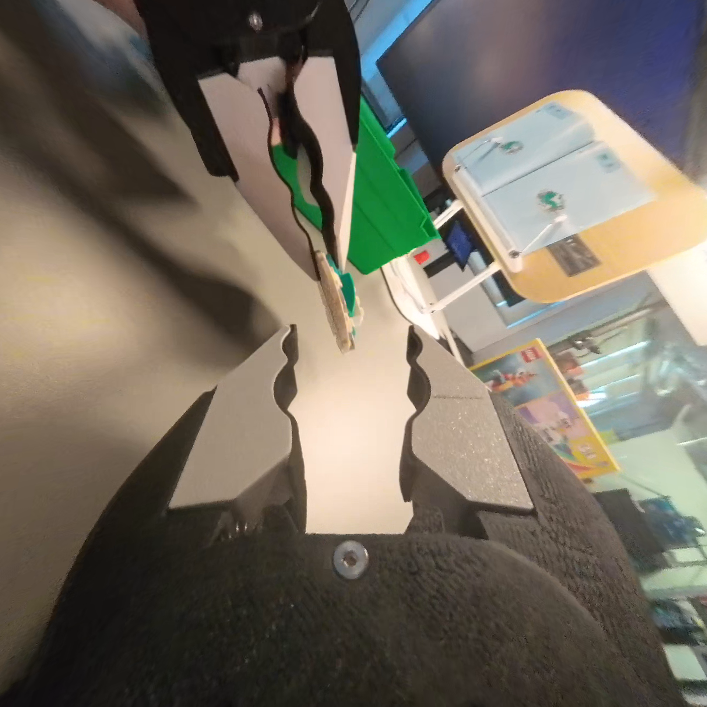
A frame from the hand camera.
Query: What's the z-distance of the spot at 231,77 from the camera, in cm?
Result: 13.4 cm.
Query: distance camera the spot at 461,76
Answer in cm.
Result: 110.6 cm.
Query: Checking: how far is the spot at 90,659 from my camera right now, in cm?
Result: 4.2 cm.
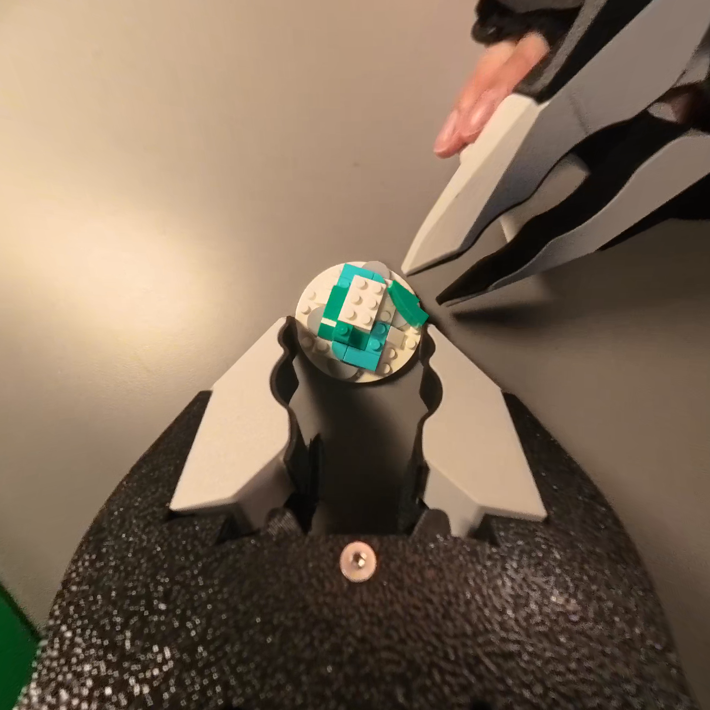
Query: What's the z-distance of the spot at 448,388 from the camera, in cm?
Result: 9.3 cm.
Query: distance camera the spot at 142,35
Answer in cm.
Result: 19.1 cm.
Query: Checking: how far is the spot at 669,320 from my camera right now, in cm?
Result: 15.8 cm.
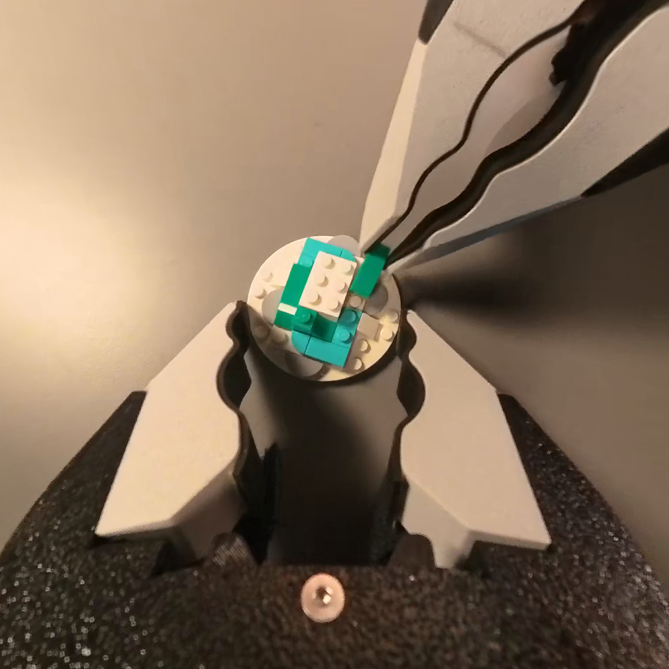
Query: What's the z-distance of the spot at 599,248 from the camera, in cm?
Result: 17.2 cm.
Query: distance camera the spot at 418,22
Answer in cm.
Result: 20.1 cm.
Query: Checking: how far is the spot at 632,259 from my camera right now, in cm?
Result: 17.1 cm.
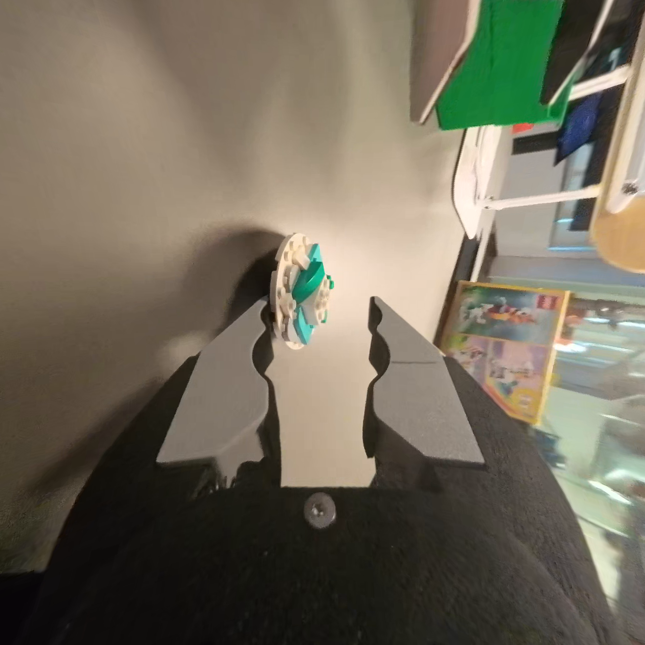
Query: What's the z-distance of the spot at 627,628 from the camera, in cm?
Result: 367.4 cm.
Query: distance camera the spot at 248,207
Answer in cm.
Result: 13.3 cm.
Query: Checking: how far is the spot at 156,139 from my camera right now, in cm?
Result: 10.0 cm.
